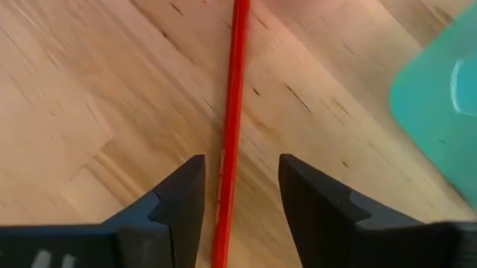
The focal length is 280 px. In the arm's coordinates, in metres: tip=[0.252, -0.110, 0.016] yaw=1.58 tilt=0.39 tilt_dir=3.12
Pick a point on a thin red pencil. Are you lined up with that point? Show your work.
Thin red pencil: at (231, 126)
Spot straight below the gripper: (240, 157)
Offset right in the picture ~ -0.004 m
Offset up in the picture ~ 0.016 m
Picture right, in the arm's axes = (cos(yaw), sin(yaw)) = (cos(1.58), sin(1.58)) = (-0.009, 1.000)
Picture up, in the arm's axes = (-sin(yaw), cos(yaw)) = (-1.000, -0.009)
Move = offset right * picture right + offset up * picture up = -0.004 * (-0.009, 1.000) + 0.016 * (-1.000, -0.009) = (-0.016, -0.004) m
Target = tip + move = (0.252, -0.110) + (-0.016, -0.004) = (0.236, -0.114) m
Length of the move = sqrt((-0.016)**2 + (-0.004)**2) = 0.016 m
Lined up (within 0.02 m)? 0.016 < 0.02, so yes
